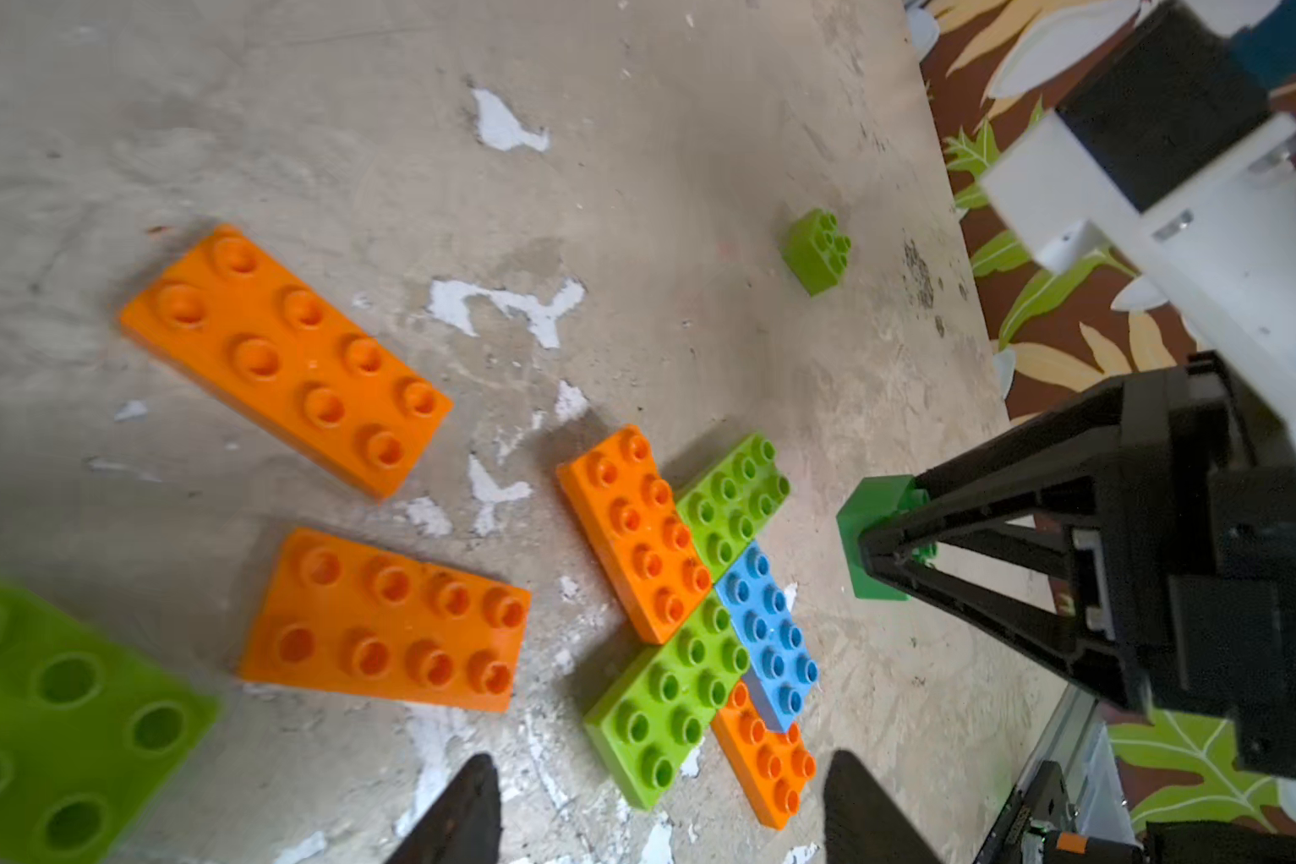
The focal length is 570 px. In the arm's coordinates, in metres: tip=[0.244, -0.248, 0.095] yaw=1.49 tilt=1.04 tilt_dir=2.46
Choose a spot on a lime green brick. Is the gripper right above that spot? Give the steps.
Lime green brick: at (30, 731)
Where the gripper would land: (450, 741)
Offset right in the picture ~ -0.080 m
Offset up in the picture ~ 0.008 m
Picture right, in the arm's axes = (cos(yaw), sin(yaw)) = (cos(1.49), sin(1.49)) = (0.081, 0.997)
Picture up, in the arm's axes = (-sin(yaw), cos(yaw)) = (-0.997, 0.081)
Move = offset right * picture right + offset up * picture up = -0.080 * (0.081, 0.997) + 0.008 * (-0.997, 0.081) = (-0.014, -0.079) m
Target = tip + move = (0.244, -0.248) + (-0.014, -0.079) = (0.230, -0.327) m
Distance to move = sqrt((-0.014)**2 + (-0.079)**2) = 0.080 m
Lined up (within 0.02 m)? 0.080 >= 0.02, so no
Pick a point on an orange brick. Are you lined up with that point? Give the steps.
Orange brick: at (227, 315)
Where the gripper would land: (450, 741)
Offset right in the picture ~ -0.068 m
Offset up in the picture ~ 0.088 m
Picture right, in the arm's axes = (cos(yaw), sin(yaw)) = (cos(1.49), sin(1.49)) = (0.081, 0.997)
Picture up, in the arm's axes = (-sin(yaw), cos(yaw)) = (-0.997, 0.081)
Move = offset right * picture right + offset up * picture up = -0.068 * (0.081, 0.997) + 0.088 * (-0.997, 0.081) = (-0.093, -0.061) m
Target = tip + move = (0.244, -0.248) + (-0.093, -0.061) = (0.151, -0.309) m
Distance to move = sqrt((-0.093)**2 + (-0.061)**2) = 0.111 m
Lined up (within 0.02 m)? 0.111 >= 0.02, so no
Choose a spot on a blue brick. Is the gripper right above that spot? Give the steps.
Blue brick: at (779, 678)
Where the gripper would land: (450, 741)
Offset right in the picture ~ 0.118 m
Offset up in the picture ~ 0.014 m
Picture right, in the arm's axes = (cos(yaw), sin(yaw)) = (cos(1.49), sin(1.49)) = (0.081, 0.997)
Picture up, in the arm's axes = (-sin(yaw), cos(yaw)) = (-0.997, 0.081)
Move = offset right * picture right + offset up * picture up = 0.118 * (0.081, 0.997) + 0.014 * (-0.997, 0.081) = (-0.004, 0.119) m
Target = tip + move = (0.244, -0.248) + (-0.004, 0.119) = (0.240, -0.129) m
Distance to move = sqrt((-0.004)**2 + 0.119**2) = 0.119 m
Lined up (within 0.02 m)? 0.119 >= 0.02, so no
